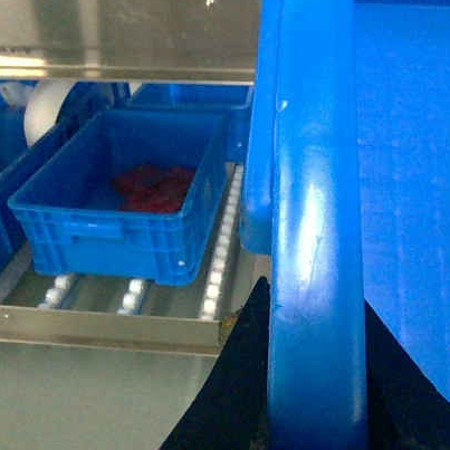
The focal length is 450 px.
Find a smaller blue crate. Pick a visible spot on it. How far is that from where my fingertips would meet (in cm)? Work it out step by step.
Where the fingertips would meet: at (298, 294), depth ≈ 10.0 cm
Smaller blue crate: at (76, 229), depth ≈ 79.7 cm
Forward = object depth − fingertip depth = 79.7 − 10.0 = 69.7 cm
Right of the fingertips ≈ -33.4 cm
Down from the fingertips ≈ 4.3 cm
Straight-line distance = √(forward² + right² + down²) = √(69.7² + (-33.4)² + 4.3²) = 77.4 cm
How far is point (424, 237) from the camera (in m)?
0.234
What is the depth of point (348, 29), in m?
0.091
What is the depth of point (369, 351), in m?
0.079
